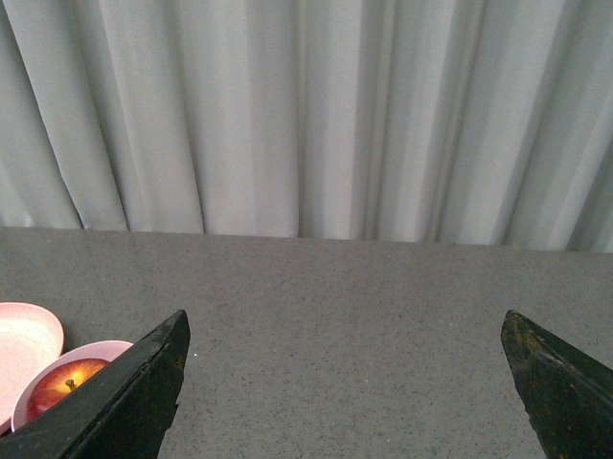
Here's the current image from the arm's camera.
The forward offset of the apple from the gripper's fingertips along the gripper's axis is 16.7 cm.
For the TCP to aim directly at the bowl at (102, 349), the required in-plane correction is 22.8 cm to the left and 24.2 cm down.
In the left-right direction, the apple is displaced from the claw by 24.0 cm to the left.
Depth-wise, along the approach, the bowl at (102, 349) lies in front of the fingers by 21.4 cm.
